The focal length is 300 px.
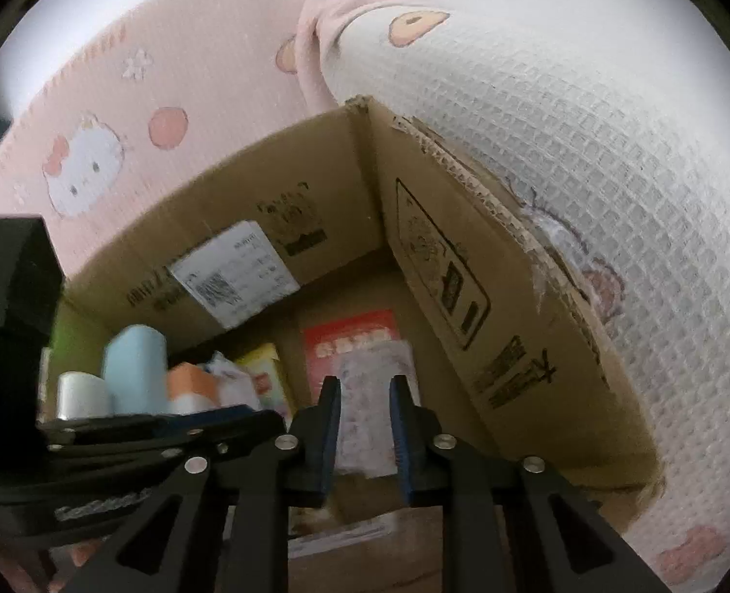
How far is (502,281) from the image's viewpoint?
0.341 ft

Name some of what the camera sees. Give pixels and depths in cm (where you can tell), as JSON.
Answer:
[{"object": "white waffle blanket", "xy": [579, 147], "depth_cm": 8.6}, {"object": "pink cartoon-cat cloth", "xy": [118, 124]}, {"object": "packet", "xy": [368, 396], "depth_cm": 23.1}]

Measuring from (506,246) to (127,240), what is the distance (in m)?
0.224

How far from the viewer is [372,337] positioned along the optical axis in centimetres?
27.0

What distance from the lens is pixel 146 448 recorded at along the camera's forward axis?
7.4 centimetres

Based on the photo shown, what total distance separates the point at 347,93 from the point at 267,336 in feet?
0.866

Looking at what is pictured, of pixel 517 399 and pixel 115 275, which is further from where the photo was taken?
pixel 115 275

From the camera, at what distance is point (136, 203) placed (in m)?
0.339

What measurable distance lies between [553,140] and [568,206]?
3.0cm

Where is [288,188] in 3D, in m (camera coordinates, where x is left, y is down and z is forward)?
(0.050, -0.071, 0.184)

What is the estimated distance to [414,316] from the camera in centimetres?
27.2

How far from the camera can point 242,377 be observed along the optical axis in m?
0.220

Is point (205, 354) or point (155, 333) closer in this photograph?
point (155, 333)

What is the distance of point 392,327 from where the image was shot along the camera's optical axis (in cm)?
27.2

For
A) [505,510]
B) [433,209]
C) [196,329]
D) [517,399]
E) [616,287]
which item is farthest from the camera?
[196,329]

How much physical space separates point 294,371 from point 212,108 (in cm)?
36.1

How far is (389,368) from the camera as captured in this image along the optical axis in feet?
0.791

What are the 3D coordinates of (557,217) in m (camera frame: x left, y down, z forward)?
(-0.087, -0.036, 0.111)
